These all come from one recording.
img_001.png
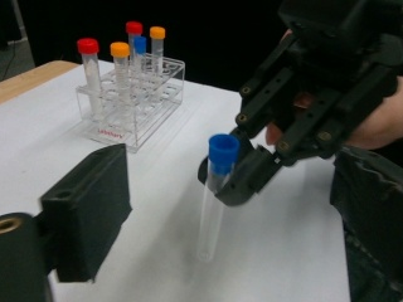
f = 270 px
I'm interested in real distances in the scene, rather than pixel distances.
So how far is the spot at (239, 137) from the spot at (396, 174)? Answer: 0.109m
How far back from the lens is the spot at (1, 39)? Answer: 2.051m
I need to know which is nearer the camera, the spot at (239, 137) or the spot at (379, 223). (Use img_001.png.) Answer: the spot at (379, 223)
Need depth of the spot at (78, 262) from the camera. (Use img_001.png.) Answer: 0.072m
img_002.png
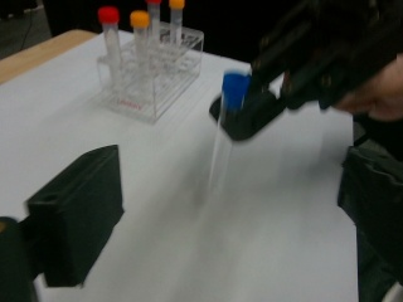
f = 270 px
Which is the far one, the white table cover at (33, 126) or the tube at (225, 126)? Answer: the white table cover
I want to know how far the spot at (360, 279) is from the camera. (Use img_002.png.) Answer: 0.234m
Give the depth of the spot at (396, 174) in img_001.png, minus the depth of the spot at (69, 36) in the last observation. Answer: -0.510m
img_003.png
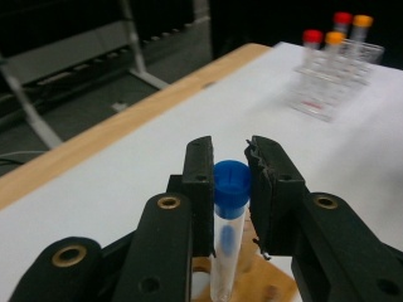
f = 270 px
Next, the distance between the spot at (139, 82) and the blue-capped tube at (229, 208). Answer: 1.906m
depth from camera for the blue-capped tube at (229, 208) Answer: 0.092m
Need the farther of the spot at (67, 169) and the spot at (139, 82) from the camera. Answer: the spot at (139, 82)
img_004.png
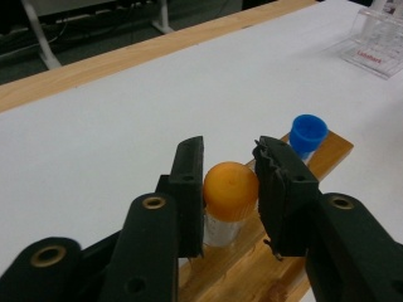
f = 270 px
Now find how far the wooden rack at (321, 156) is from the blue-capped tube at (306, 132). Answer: 0.044m
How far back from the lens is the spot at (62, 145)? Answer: 0.281m
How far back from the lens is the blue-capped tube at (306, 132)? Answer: 0.129m
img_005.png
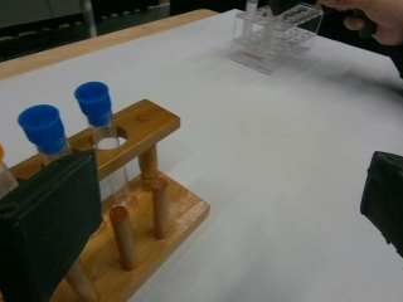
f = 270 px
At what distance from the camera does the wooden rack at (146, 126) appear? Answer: 0.175m
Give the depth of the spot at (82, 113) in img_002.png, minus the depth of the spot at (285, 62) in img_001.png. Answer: 0.177m
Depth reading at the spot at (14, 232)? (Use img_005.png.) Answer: 0.053m
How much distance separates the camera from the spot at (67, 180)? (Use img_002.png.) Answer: 0.073m
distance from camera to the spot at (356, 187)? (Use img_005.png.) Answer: 0.266m
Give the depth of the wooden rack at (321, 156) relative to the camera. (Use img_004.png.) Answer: 0.164m
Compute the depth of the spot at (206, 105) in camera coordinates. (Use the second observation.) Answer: 0.409m
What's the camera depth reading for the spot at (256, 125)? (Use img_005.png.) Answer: 0.328m
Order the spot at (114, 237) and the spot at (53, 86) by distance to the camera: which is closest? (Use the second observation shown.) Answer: the spot at (114, 237)
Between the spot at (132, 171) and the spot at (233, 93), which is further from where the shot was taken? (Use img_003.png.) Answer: the spot at (233, 93)
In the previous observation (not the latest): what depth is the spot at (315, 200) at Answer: 0.072m
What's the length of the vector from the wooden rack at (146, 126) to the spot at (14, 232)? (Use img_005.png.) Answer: 0.126m
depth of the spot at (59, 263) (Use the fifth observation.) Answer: 0.067m
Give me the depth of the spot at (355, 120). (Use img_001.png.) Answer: 0.152m
